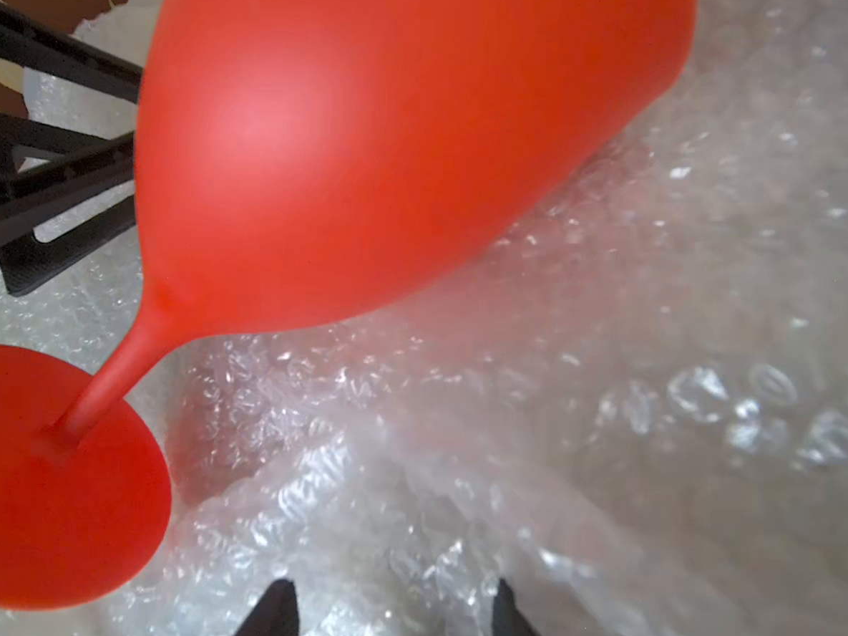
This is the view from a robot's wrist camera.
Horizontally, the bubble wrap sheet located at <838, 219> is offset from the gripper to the right.
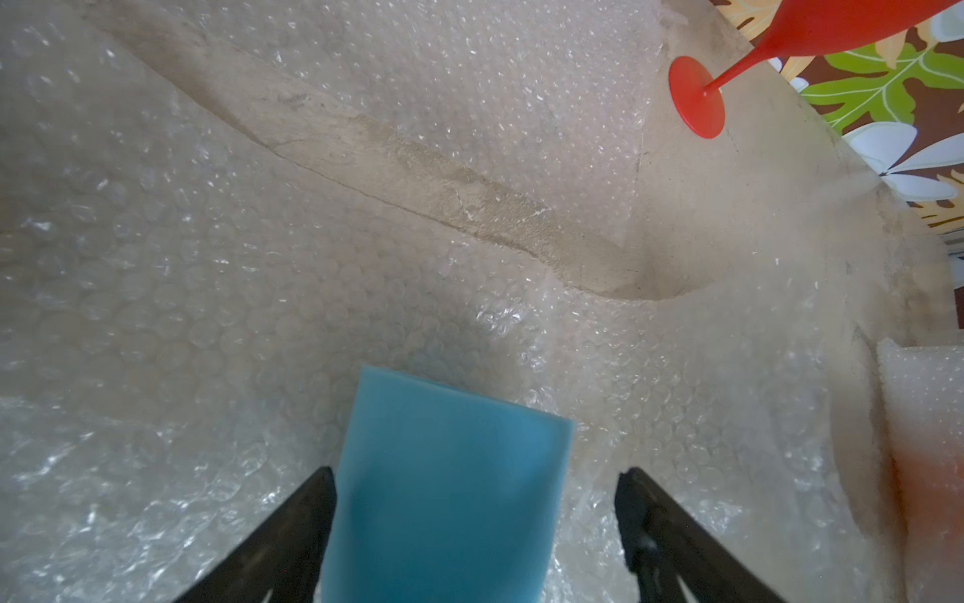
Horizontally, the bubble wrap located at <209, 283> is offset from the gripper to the left.
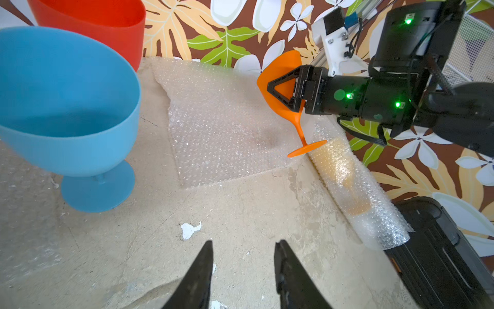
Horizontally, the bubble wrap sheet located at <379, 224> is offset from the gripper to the right.
